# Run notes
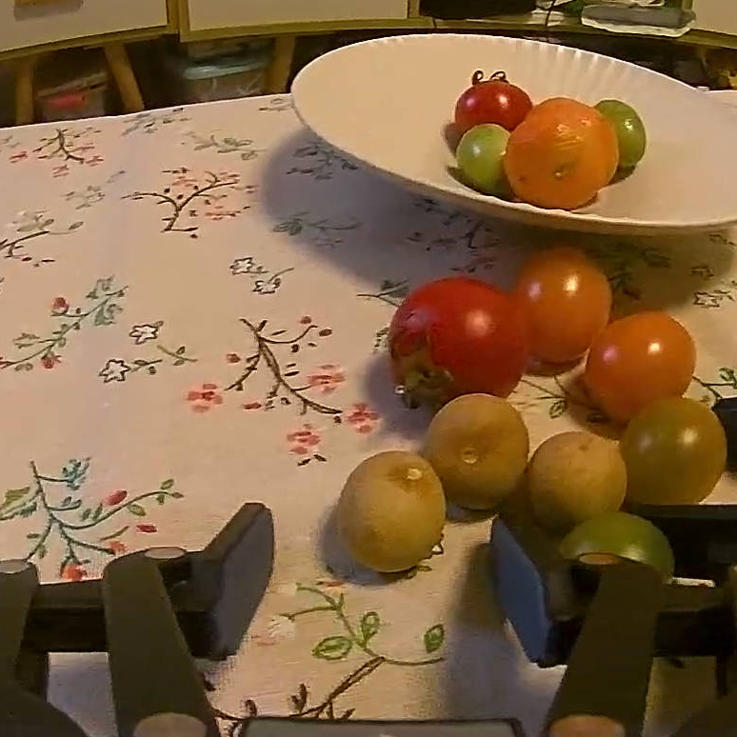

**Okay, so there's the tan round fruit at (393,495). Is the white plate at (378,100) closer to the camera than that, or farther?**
farther

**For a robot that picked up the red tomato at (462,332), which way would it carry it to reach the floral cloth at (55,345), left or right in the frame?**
left

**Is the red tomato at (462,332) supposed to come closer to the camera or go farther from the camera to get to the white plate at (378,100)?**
farther

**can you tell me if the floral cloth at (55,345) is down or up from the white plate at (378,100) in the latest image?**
down

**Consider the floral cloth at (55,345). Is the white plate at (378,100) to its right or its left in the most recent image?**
right

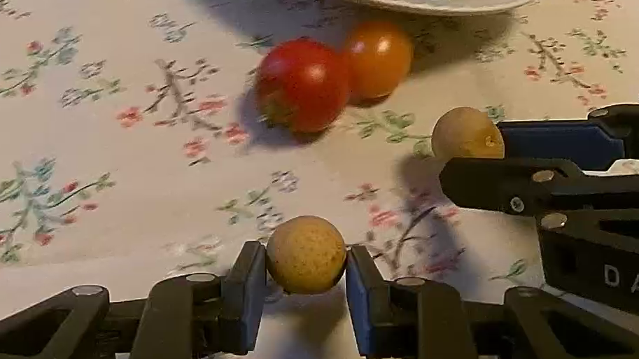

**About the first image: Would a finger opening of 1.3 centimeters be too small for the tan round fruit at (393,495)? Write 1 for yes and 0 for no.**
1

